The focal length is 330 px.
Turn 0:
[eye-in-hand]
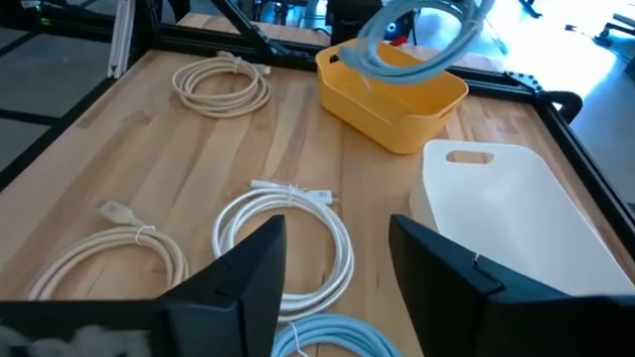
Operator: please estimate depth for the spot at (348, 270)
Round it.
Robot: 13 inches
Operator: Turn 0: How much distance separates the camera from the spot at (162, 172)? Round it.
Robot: 16 inches
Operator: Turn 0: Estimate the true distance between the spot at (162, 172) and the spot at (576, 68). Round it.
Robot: 134 inches
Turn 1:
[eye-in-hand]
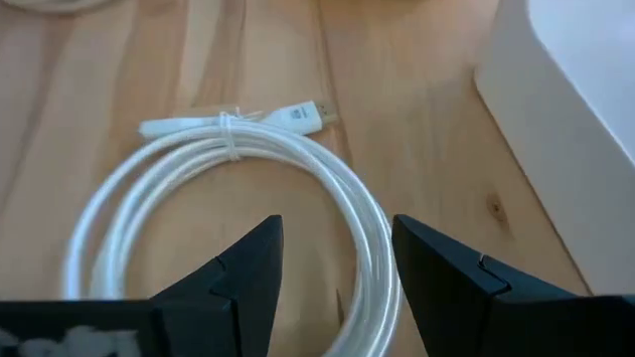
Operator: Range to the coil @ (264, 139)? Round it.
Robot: 7 inches
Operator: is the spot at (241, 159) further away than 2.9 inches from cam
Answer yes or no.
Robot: yes
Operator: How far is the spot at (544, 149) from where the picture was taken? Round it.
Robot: 6 inches
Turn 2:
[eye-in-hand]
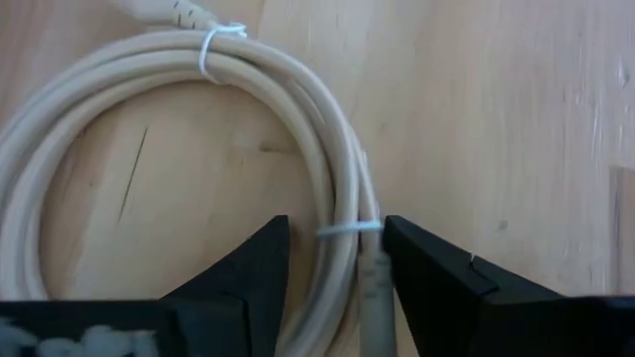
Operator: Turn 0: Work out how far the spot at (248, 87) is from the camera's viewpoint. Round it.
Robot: 20 inches
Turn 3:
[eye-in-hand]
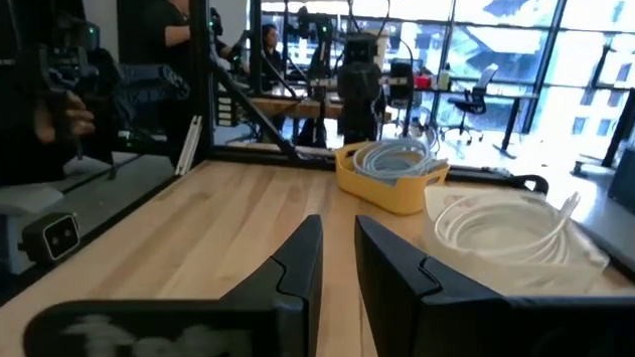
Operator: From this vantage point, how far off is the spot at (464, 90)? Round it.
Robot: 162 inches
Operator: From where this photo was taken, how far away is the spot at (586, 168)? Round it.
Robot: 141 inches
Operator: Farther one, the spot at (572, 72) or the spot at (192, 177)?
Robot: the spot at (572, 72)
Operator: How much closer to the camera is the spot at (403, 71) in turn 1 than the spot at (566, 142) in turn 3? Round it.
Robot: 152 inches
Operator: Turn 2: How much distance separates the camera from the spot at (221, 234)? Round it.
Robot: 4 inches
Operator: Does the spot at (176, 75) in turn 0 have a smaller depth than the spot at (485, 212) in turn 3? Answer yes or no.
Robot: no
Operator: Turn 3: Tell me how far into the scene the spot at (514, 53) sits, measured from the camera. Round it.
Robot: 163 inches
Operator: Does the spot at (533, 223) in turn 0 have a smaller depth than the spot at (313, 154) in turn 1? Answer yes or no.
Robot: no
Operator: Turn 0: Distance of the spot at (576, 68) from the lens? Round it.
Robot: 106 inches
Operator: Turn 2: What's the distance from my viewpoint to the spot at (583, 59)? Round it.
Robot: 4 inches
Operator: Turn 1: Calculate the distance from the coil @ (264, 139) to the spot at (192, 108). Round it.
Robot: 2 inches
